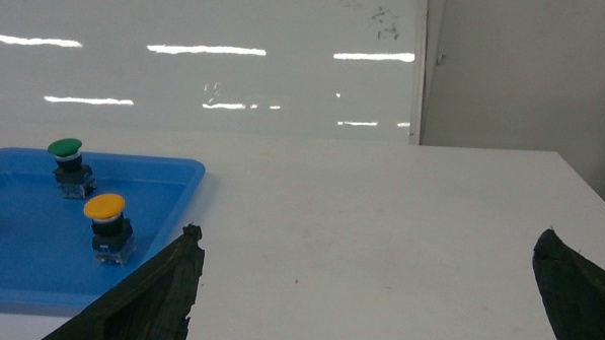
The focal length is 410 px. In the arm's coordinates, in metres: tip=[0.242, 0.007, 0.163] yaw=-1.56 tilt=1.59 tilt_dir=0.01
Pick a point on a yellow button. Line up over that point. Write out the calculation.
Yellow button: at (104, 206)
Where the gripper would land: below the image
Offset right in the image ≈ -0.237 m
Offset up in the image ≈ 0.251 m
Image right, in the arm's axes = (cos(yaw), sin(yaw)) = (cos(-1.56), sin(-1.56)) = (0.011, -1.000)
Image up, in the arm's axes = (-sin(yaw), cos(yaw)) = (1.000, 0.011)
Move = offset right × image right + offset up × image up = -0.237 × (0.011, -1.000) + 0.251 × (1.000, 0.011) = (0.248, 0.240) m
Target = tip + move = (0.242, 0.007) + (0.248, 0.240) = (0.490, 0.247) m
Distance to move = √(0.248² + 0.240²) = 0.345 m
Already lined up (within 0.02 m)? 0.345 ≥ 0.02, so no
